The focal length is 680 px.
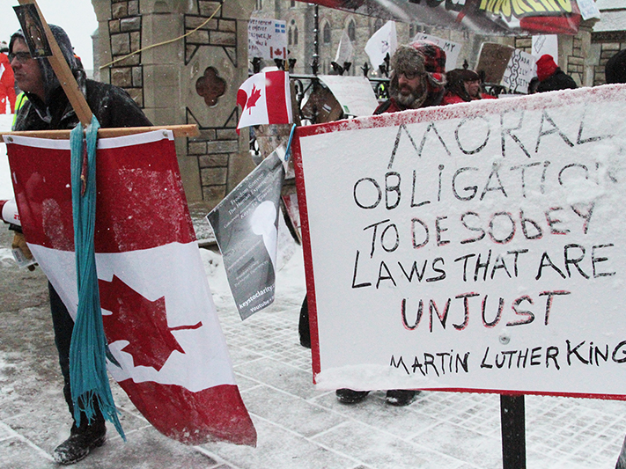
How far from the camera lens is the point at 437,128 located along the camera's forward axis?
1.92 meters

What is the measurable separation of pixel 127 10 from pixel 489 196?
20.9 ft

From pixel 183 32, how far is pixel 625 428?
5774mm

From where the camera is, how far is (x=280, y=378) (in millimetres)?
3806

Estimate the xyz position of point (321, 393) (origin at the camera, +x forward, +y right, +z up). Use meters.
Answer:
(3.61, 0.05, -0.84)

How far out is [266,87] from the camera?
301cm

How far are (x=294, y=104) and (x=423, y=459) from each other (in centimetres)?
155

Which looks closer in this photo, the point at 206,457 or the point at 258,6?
the point at 206,457

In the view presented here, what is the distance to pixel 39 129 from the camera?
9.70 feet

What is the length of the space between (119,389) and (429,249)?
7.69 feet

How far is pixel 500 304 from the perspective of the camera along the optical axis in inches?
74.4

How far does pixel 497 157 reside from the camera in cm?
185

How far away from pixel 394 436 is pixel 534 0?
716 centimetres

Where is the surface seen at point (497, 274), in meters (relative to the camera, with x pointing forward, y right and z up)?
(1.88, 0.51, -0.11)

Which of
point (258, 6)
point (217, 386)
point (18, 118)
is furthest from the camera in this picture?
point (258, 6)

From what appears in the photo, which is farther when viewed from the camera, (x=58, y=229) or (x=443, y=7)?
(x=443, y=7)

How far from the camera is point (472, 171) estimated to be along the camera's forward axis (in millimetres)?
1880

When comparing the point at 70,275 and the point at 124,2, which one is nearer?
the point at 70,275

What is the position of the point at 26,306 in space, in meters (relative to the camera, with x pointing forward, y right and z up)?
(5.27, -2.21, -0.56)

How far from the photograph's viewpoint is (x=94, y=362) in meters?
2.52

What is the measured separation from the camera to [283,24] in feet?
28.3

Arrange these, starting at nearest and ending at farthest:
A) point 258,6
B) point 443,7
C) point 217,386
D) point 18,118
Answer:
1. point 217,386
2. point 18,118
3. point 443,7
4. point 258,6

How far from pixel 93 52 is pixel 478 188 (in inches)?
1663
